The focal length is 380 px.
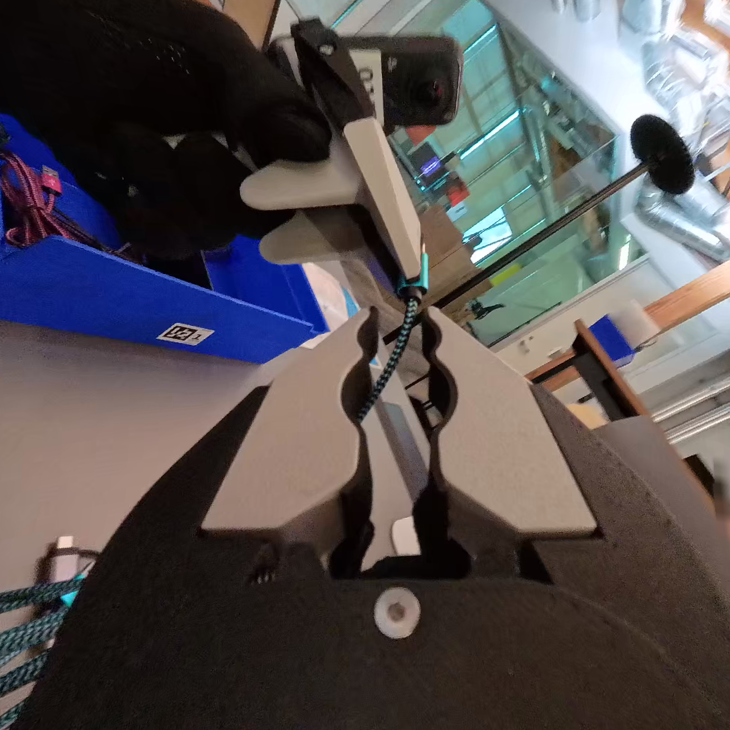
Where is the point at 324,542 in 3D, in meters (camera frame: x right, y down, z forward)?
(-0.007, 0.032, 0.073)

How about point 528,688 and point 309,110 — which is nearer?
point 528,688

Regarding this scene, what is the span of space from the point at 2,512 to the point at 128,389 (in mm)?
121

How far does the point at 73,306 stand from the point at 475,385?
0.323 meters

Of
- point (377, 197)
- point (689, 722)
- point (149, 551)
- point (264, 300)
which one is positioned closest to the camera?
point (689, 722)

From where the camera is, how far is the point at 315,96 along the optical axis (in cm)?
16.0

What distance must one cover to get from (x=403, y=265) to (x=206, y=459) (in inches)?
3.48

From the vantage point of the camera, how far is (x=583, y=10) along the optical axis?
2.928m

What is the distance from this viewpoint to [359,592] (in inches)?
2.10

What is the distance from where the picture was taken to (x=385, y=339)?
2.156 meters

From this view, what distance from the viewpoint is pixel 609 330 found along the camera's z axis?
5.277 feet

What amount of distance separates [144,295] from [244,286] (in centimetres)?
23.9

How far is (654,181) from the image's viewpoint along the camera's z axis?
1706 millimetres

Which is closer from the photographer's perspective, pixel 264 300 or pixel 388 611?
pixel 388 611

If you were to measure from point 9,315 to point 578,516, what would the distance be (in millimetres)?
370

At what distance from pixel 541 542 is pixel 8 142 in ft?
1.646

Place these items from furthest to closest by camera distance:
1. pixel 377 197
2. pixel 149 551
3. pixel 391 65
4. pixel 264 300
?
pixel 264 300
pixel 391 65
pixel 377 197
pixel 149 551

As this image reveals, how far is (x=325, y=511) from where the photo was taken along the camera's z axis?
0.227 ft

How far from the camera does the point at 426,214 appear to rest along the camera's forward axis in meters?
3.665

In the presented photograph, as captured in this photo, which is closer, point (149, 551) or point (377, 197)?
point (149, 551)

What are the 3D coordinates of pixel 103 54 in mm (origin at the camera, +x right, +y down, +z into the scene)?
(-100, -121, 154)

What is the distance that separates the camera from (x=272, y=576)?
6.6 centimetres

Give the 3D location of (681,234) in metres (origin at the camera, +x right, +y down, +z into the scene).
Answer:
(2.818, -1.163, 3.071)
